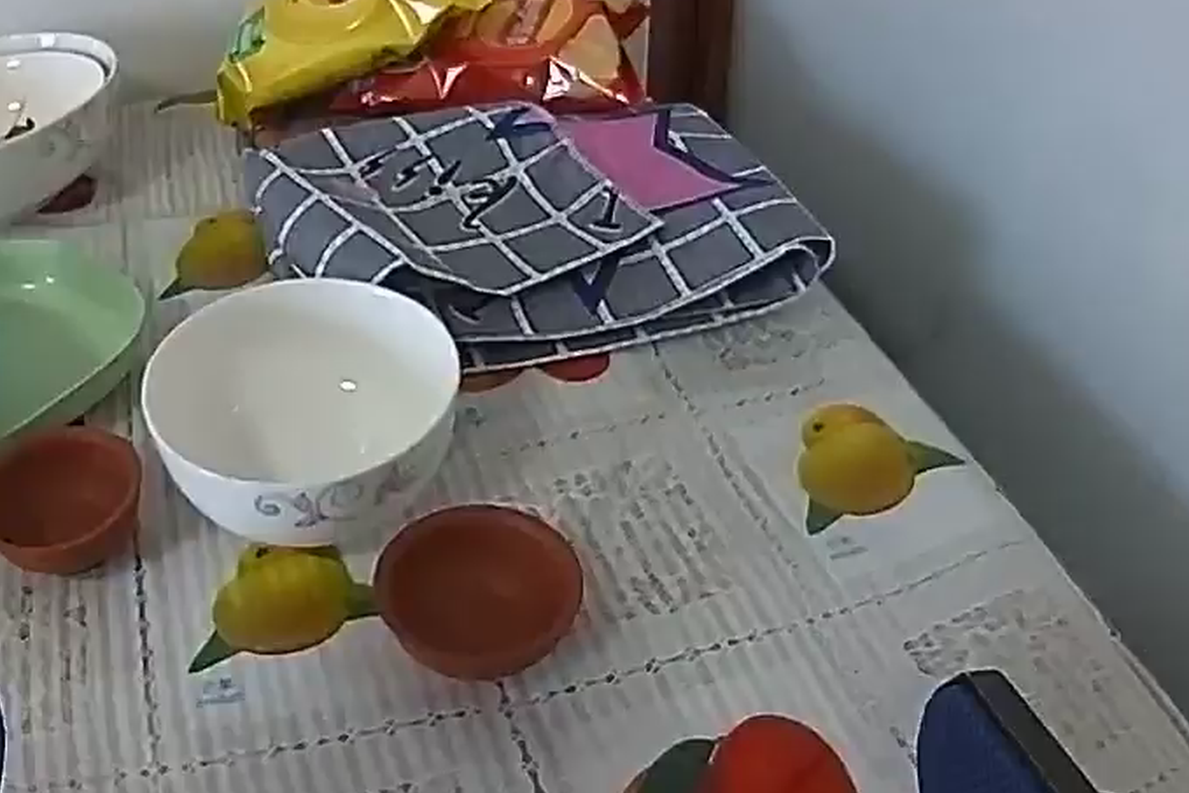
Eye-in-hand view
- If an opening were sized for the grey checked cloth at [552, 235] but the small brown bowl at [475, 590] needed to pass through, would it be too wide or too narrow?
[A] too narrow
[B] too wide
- [B]
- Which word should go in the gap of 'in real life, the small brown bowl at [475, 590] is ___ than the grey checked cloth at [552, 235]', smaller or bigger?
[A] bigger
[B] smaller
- [B]
